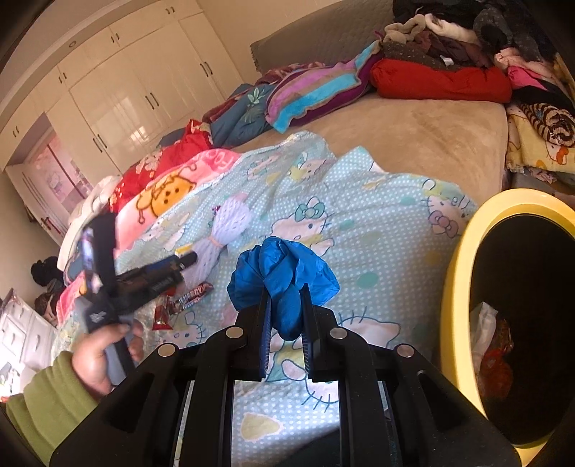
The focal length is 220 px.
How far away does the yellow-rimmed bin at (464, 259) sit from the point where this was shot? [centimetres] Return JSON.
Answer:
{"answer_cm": 12.4}
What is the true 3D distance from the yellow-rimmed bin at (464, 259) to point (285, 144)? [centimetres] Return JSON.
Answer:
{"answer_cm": 54.4}
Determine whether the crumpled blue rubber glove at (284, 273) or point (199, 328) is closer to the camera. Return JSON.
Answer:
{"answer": "crumpled blue rubber glove at (284, 273)"}
